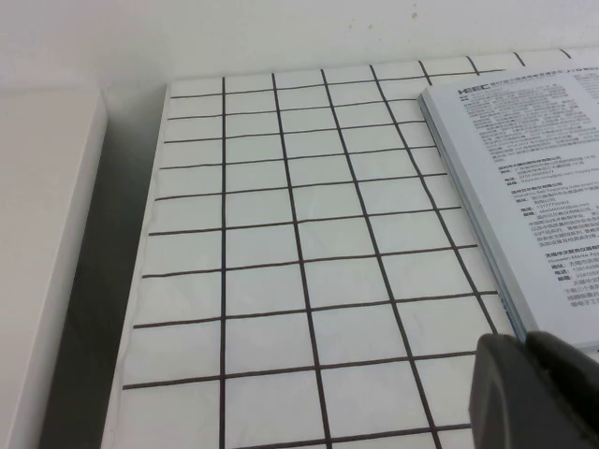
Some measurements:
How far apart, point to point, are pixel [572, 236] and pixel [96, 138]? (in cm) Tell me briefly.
About 42.5 cm, straight-line.
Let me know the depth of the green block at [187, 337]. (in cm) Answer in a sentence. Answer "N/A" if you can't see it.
N/A
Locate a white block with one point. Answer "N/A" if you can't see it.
[42, 235]
